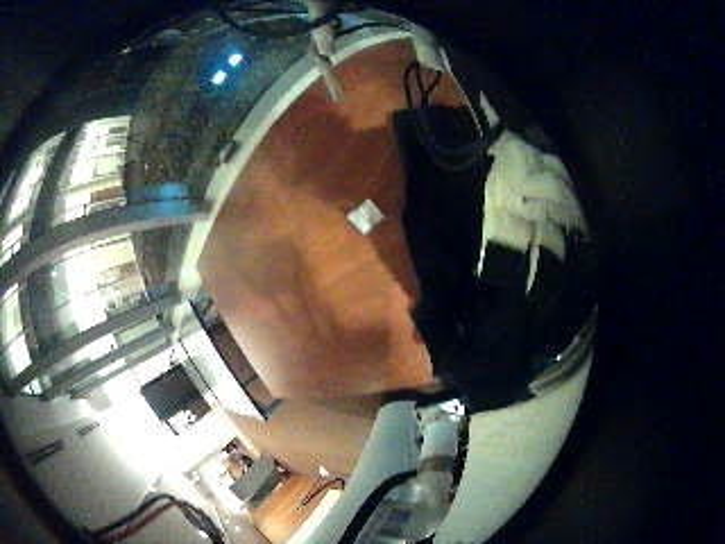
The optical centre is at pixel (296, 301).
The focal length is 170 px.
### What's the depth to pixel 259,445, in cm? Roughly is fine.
approx. 401 cm

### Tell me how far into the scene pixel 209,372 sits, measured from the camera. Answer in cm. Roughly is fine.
approx. 109 cm

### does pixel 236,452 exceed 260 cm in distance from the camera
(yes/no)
yes

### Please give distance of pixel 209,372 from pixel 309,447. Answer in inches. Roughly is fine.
approx. 95 in

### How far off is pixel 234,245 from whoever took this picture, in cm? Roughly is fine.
approx. 43 cm

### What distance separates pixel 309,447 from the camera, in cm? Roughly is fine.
approx. 227 cm

